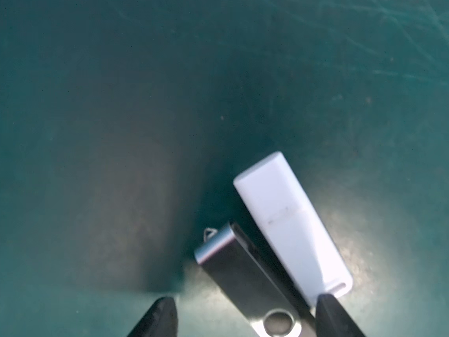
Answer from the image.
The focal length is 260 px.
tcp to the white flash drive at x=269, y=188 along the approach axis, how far Approx. 1.1 cm.
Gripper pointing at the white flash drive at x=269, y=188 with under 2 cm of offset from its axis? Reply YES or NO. NO.
